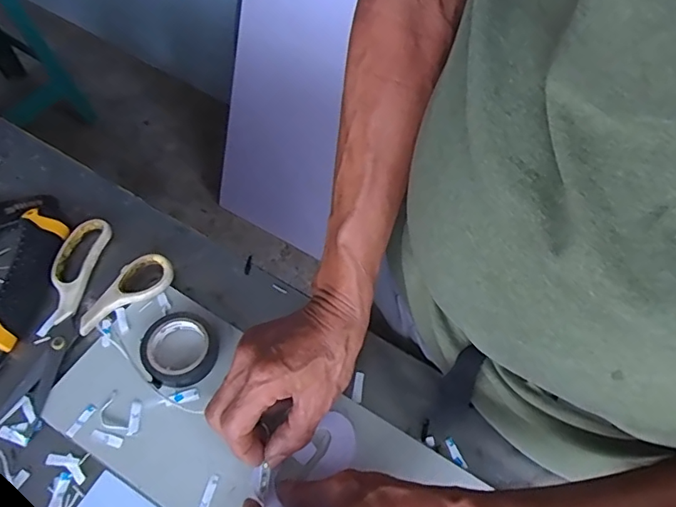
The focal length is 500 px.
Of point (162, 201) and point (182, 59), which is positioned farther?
point (182, 59)

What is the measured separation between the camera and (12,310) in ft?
1.407

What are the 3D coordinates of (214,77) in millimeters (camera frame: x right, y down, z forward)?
(-402, -575, 1642)

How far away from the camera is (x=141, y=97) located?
1.550m

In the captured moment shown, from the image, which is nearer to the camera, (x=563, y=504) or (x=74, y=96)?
(x=563, y=504)

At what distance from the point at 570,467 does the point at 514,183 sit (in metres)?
0.237

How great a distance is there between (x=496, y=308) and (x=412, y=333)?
0.596ft

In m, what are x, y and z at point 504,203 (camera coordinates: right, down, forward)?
(0.080, -0.024, 0.239)

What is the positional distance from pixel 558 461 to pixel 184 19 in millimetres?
1593

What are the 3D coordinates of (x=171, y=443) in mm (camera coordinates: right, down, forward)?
(-128, 146, 388)

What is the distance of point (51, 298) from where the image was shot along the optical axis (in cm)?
44.8

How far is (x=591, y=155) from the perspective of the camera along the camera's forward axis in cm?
21.7

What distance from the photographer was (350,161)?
36.5 cm

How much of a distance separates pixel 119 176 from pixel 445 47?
1.285 metres

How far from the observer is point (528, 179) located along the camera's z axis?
0.233 meters

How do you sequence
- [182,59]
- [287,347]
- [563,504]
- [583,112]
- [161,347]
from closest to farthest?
[583,112], [563,504], [287,347], [161,347], [182,59]

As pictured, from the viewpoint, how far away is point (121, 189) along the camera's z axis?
0.508 m

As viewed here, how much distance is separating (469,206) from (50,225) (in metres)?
0.393

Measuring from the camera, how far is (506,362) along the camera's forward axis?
287mm

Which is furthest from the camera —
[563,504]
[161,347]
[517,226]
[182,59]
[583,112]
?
[182,59]

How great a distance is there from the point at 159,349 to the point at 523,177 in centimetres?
32.3

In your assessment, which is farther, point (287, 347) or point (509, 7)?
point (287, 347)

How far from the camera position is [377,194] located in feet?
1.191
